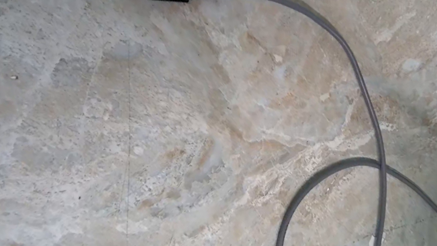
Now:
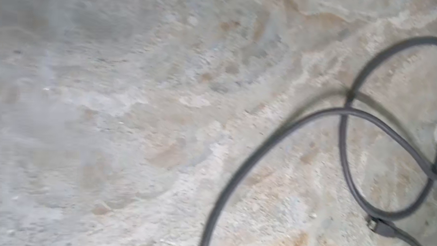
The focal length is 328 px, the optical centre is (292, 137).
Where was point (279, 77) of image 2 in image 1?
[221, 200]
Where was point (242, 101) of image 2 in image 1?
[182, 224]
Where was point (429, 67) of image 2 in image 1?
[363, 184]
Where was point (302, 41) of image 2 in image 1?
[245, 165]
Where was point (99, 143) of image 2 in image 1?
out of view
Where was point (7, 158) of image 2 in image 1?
out of view
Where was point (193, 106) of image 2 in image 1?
[130, 232]
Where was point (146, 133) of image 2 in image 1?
out of view
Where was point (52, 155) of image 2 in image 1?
out of view
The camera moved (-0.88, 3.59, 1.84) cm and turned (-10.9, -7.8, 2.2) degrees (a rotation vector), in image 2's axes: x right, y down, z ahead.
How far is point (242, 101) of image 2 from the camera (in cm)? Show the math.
Match in image 1: (182, 224)
Lens distortion: small, but non-square pixels can throw off triangulation
Depth by eye ≈ 21.4 cm
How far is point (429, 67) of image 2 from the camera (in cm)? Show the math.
Match in image 1: (363, 184)
Lens distortion: small, but non-square pixels can throw off triangulation
Depth by eye ≈ 28.3 cm
